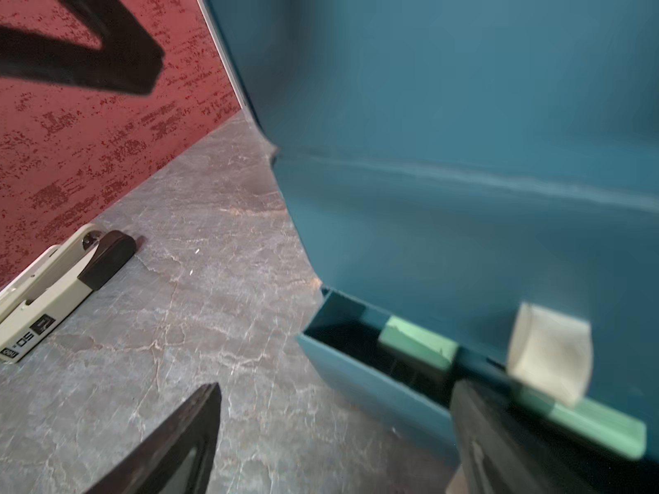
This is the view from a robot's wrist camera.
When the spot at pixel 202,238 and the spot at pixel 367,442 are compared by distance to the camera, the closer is the spot at pixel 367,442.
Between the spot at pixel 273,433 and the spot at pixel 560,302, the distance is 7 inches.
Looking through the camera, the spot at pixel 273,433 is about 7 inches away.
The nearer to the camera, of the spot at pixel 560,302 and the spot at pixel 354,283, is the spot at pixel 560,302.
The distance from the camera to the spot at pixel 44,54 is 3 inches.
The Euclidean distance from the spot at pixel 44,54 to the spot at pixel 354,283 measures 4 inches.
